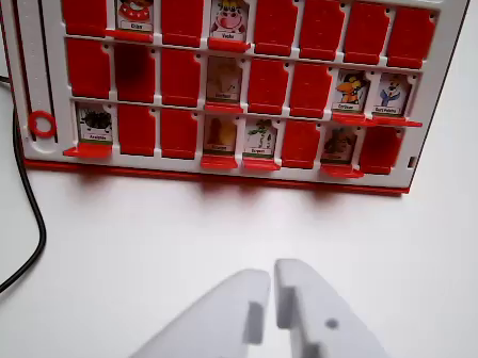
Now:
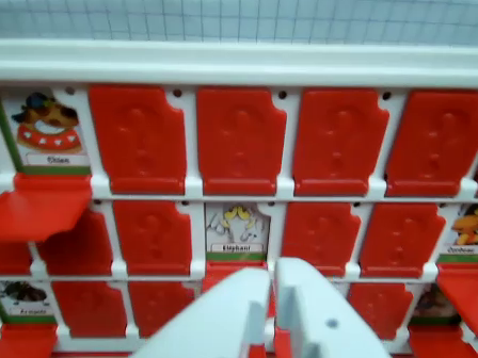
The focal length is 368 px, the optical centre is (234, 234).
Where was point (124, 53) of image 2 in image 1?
out of view
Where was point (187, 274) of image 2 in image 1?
[194, 106]
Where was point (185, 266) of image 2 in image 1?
[194, 100]
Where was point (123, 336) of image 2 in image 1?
[151, 154]
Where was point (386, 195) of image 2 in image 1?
[300, 56]
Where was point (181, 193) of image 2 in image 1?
[197, 46]
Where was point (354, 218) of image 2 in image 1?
[285, 72]
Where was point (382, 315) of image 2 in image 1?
[304, 147]
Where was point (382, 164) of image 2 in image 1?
[297, 37]
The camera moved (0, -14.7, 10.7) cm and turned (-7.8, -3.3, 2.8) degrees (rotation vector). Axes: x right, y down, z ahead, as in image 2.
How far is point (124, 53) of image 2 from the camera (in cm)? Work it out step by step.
Same point in image 1: out of view, so can't triangulate
Depth by eye: about 10.2 cm
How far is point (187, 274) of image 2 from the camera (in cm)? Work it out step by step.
Same point in image 1: (194, 106)
Lens distortion: small
Without the rotation = (194, 106) rotated by (7.8, 3.3, -2.8) degrees = (206, 49)
Disparity in y = 49 - 274 = -225 px
Pixels from centre = 49 - 234 = -185 px
Depth = (focal length * move down - pixels from centre * move ahead) / disparity = (368 * (-14.7) - (-185) * 10.7) / (-225) = (-5409.6 - (-1979.5)) / (-225) = -3430.1 / (-225) = 15.2 cm
